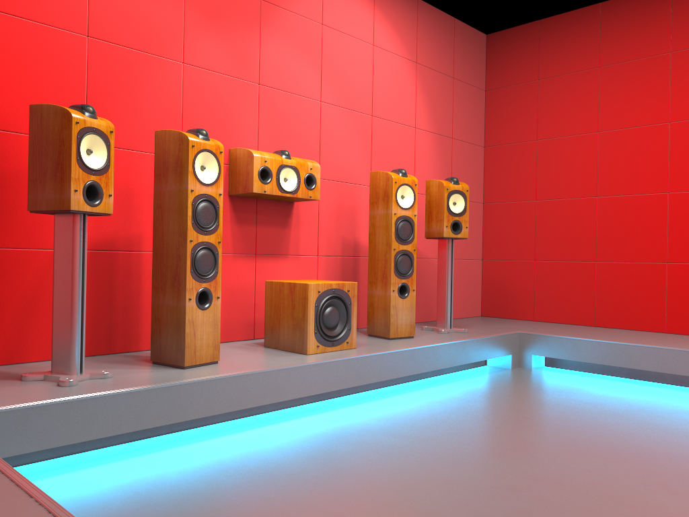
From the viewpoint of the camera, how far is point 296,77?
3.71 metres

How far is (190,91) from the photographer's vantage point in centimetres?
318

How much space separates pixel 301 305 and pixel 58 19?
5.68 ft

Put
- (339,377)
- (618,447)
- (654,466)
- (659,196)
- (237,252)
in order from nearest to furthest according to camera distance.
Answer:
1. (654,466)
2. (618,447)
3. (339,377)
4. (237,252)
5. (659,196)

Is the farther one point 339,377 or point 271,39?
point 271,39

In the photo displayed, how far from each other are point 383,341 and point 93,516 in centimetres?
210

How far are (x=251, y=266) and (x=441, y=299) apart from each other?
139 cm

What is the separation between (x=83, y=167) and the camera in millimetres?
2224

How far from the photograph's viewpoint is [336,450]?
2.28m

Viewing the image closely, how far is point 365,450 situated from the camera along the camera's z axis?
7.51 feet

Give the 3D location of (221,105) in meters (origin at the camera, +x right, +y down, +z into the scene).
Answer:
(-0.69, -0.85, 3.32)

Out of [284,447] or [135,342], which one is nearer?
[284,447]

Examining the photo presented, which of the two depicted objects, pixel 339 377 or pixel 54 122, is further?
pixel 339 377

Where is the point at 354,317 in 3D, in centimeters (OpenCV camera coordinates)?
(5, 32, 322)

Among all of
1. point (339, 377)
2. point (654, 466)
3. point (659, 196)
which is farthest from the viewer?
point (659, 196)

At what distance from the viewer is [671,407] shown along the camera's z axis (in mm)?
3081

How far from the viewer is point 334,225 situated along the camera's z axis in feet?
13.0

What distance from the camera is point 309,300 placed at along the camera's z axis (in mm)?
2983

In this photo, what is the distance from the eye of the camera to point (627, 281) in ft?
14.5

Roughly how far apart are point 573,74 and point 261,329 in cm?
322

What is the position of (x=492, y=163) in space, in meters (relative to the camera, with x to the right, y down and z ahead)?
(1.30, -0.84, 5.24)

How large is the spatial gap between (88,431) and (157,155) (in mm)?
1225

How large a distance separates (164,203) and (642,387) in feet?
9.61
